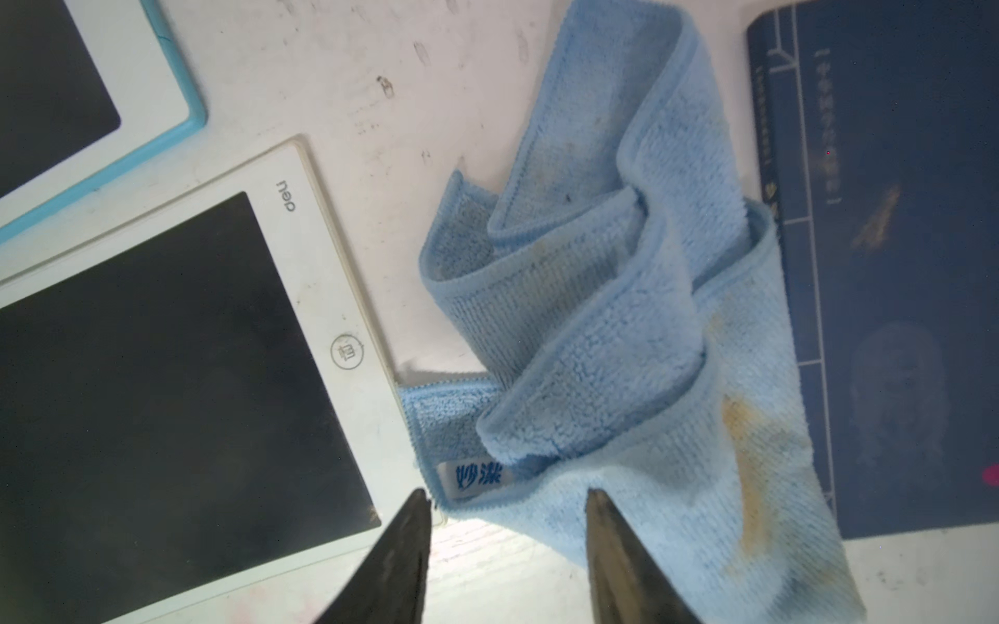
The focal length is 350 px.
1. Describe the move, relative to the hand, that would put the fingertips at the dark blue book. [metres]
Right by 0.127 metres, up by 0.101 metres and forward by 0.079 metres.
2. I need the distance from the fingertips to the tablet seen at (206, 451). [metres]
About 0.138 metres.
